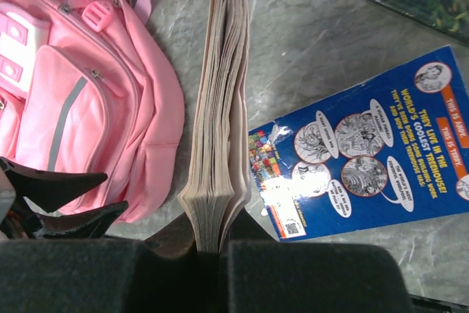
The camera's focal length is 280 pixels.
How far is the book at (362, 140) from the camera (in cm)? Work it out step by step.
Physical size ≈ 12.7 cm
Edge pixels: (344, 90), (394, 223)
Size in pixels = sqrt((394 - 344)^2 + (223 - 90)^2) = 142 px
Depth = focal length * physical size / size in pixels = 280 * 12.7 / 142 = 25.0 cm
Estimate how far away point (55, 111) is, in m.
0.351
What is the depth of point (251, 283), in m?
0.030
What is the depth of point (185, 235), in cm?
8.1
